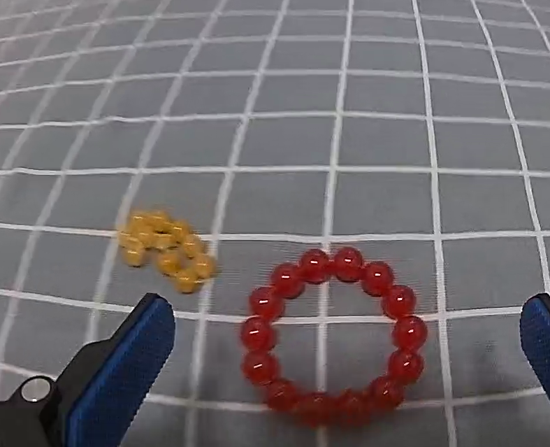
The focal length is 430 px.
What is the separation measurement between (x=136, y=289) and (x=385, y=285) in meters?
0.108

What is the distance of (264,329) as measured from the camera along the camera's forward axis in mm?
168

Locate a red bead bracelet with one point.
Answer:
[334, 341]

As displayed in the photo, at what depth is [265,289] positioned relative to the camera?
0.579 feet

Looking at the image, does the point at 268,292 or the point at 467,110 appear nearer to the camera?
the point at 268,292

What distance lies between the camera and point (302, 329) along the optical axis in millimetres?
172

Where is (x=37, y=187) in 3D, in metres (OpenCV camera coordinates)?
(-0.137, -0.017, 0.219)

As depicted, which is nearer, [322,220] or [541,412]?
[541,412]

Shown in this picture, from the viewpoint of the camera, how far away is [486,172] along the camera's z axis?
0.645ft

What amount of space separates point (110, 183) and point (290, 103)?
4.24 inches

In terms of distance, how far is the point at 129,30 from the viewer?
29.3cm

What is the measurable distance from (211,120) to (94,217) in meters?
0.082

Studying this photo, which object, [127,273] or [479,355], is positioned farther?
[127,273]

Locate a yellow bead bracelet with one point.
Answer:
(170, 250)

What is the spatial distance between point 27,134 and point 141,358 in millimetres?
211

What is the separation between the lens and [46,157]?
231 mm

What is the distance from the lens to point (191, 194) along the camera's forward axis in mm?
207

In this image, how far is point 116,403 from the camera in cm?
8.6

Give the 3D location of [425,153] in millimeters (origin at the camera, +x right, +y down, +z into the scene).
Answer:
(76, -35, 207)
